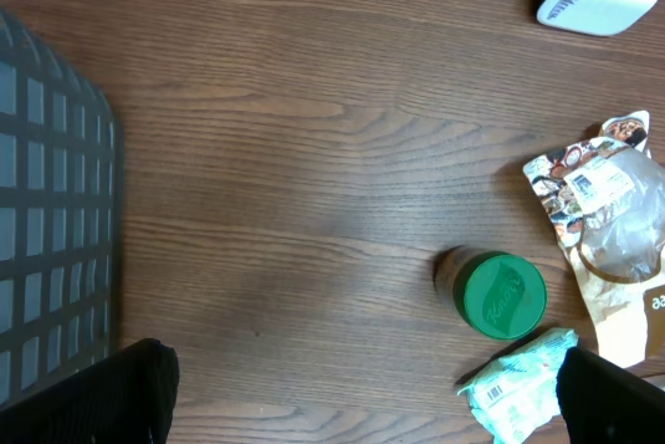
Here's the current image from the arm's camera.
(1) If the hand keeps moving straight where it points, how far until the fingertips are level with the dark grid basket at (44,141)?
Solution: 147 millimetres
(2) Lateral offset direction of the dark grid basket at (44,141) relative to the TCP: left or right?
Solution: left
